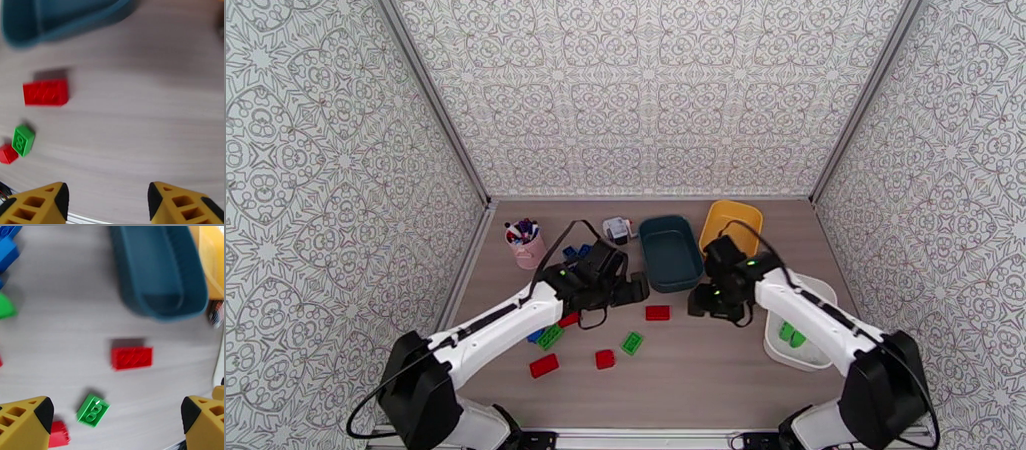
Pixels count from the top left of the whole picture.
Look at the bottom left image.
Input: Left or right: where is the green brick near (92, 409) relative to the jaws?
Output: Left
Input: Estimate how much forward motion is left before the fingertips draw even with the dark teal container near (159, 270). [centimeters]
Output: 24.0 centimeters
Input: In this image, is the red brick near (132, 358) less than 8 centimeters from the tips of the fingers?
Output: No
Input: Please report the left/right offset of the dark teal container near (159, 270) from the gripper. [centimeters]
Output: 9.1 centimeters to the right
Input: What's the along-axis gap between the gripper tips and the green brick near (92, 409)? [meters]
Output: 0.077 meters
